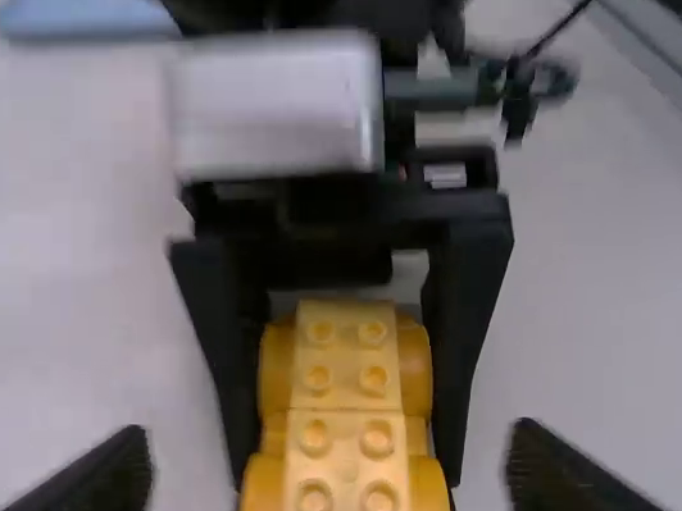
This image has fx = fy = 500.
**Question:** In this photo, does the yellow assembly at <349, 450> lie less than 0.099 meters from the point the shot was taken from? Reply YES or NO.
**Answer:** NO.

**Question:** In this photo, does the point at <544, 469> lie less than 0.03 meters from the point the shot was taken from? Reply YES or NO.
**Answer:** NO.

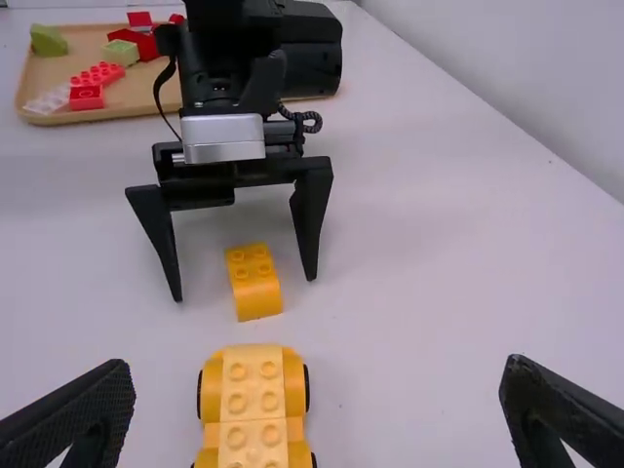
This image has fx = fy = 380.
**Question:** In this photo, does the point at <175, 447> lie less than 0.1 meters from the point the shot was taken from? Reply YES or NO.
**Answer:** NO.

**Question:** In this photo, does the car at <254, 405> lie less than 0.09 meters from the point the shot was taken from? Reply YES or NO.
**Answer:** NO.

